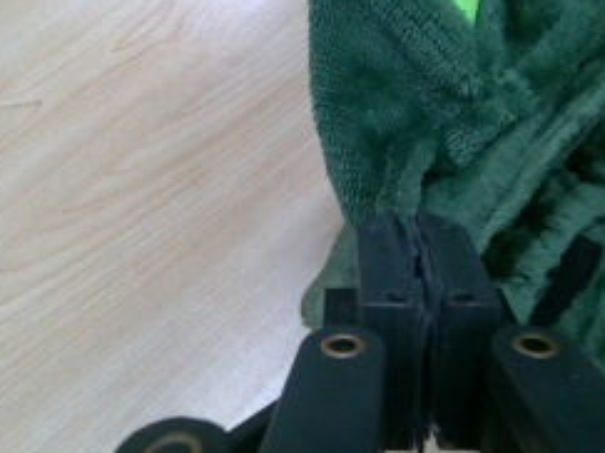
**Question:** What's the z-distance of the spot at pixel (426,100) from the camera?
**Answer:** Roughly 12.6 centimetres

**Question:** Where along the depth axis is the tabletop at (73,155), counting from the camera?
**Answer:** Roughly 22.2 centimetres

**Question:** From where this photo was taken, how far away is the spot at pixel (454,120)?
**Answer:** Roughly 12.6 centimetres

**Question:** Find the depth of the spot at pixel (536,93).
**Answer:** Roughly 12.6 centimetres

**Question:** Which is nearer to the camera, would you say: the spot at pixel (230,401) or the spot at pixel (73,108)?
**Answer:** The spot at pixel (230,401)

